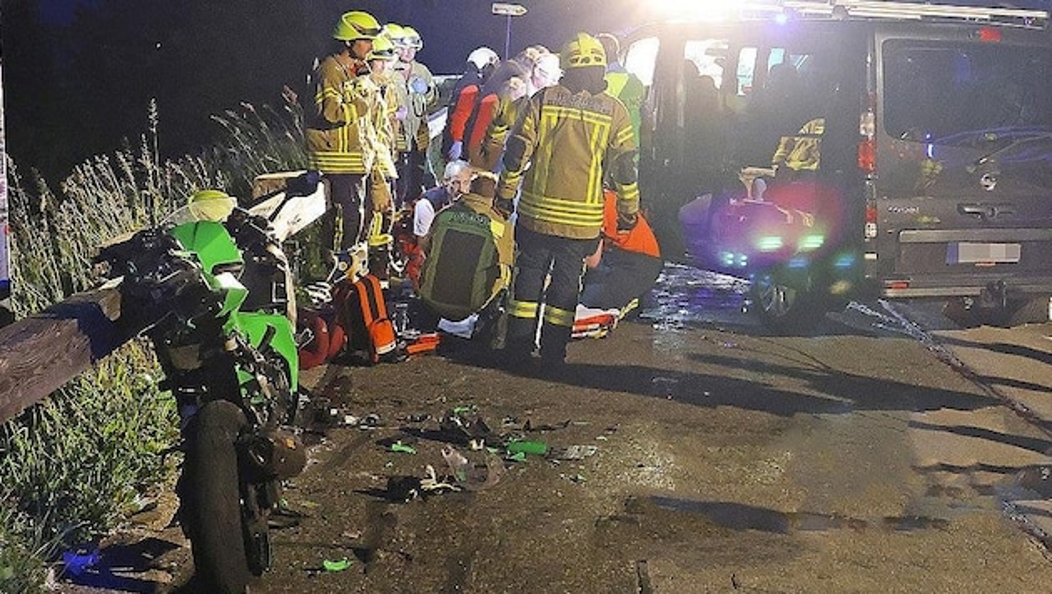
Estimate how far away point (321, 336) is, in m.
6.707
